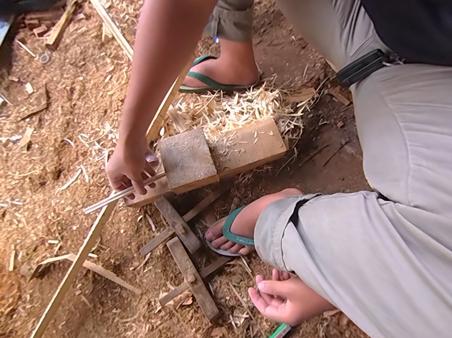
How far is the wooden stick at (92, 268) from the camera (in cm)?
55.1
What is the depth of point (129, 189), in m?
0.486
